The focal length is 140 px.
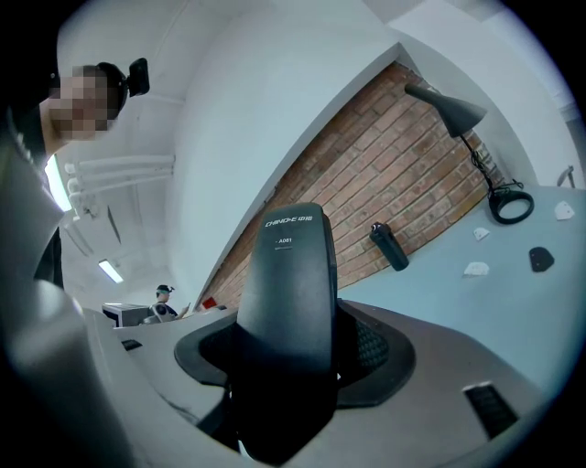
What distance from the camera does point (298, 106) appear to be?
443mm

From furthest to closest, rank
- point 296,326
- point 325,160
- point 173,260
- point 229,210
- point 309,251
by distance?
point 173,260 > point 229,210 > point 325,160 > point 309,251 > point 296,326

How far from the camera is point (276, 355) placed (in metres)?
0.063

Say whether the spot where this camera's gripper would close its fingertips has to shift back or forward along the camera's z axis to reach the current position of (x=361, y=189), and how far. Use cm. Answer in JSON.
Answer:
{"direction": "forward", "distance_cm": 43.6}

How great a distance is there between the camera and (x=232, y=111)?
0.611 m

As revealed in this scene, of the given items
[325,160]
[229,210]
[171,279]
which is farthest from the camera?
[171,279]

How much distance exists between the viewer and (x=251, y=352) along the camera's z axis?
65 millimetres

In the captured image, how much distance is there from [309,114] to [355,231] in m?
0.530

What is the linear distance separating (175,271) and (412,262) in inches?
152.68

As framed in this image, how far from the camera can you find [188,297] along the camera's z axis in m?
2.606

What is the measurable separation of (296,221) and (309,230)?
0.013m

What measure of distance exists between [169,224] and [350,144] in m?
2.654

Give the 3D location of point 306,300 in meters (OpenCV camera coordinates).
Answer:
(0.008, 0.041, 0.079)

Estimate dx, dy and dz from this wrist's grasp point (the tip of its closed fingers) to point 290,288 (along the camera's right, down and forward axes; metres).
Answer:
(0.005, -0.018, -0.023)

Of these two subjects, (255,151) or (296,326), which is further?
(255,151)

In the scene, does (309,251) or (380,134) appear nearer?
(309,251)

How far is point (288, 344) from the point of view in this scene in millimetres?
66

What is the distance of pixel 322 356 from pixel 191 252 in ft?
6.206

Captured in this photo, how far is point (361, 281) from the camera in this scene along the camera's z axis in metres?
0.619

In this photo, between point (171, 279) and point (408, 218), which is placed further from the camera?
point (171, 279)

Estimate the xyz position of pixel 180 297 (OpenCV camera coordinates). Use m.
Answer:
(-3.301, 1.894, 3.158)

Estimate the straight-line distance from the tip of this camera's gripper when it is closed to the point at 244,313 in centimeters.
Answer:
3.9

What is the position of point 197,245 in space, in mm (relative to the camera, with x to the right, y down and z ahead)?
(-1021, 131, 1290)

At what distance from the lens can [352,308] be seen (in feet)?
0.254

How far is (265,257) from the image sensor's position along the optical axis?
9.4cm

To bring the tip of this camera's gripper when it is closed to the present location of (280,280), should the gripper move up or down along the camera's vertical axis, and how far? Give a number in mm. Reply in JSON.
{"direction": "up", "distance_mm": 23}

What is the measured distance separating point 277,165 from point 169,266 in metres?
4.128
